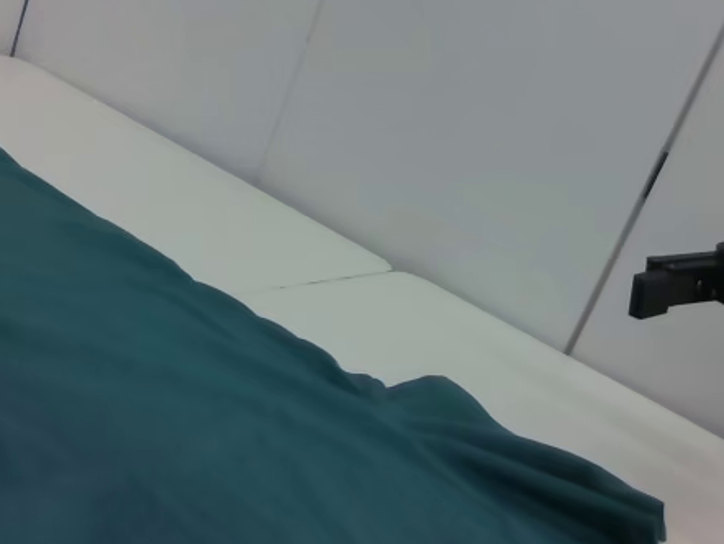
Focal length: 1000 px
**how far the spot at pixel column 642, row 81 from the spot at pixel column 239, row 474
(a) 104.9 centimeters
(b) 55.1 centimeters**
(b) 55.1 centimeters

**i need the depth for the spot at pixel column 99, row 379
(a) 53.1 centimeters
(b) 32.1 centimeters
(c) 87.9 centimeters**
(a) 53.1 centimeters

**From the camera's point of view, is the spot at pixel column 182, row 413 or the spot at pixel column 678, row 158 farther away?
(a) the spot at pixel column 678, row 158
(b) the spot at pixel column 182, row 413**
(a) the spot at pixel column 678, row 158

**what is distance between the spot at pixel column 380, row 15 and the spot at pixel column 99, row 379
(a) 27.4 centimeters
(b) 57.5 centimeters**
(b) 57.5 centimeters

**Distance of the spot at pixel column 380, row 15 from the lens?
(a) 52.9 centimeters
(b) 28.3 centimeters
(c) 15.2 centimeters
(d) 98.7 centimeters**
(d) 98.7 centimeters

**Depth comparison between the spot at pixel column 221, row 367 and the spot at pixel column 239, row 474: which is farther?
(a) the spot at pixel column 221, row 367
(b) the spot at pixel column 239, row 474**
(a) the spot at pixel column 221, row 367

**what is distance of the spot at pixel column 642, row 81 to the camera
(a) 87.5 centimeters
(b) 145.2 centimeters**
(a) 87.5 centimeters

